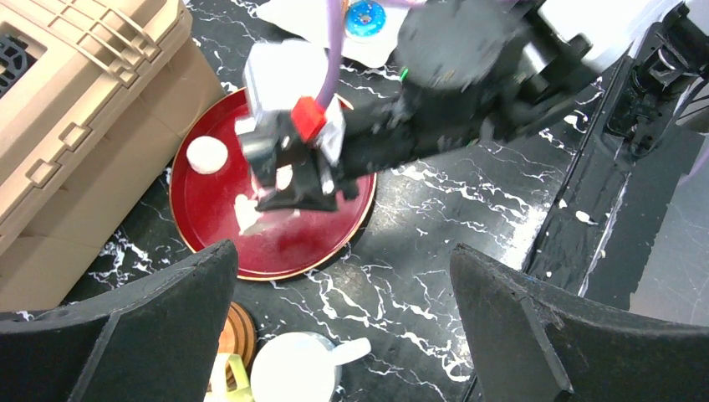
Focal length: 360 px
Is a small leftward camera yaw a good way to centre the round white pastry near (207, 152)?
yes

Poking the round white pastry so it moves away from the image's vertical centre line: left or right side?
right

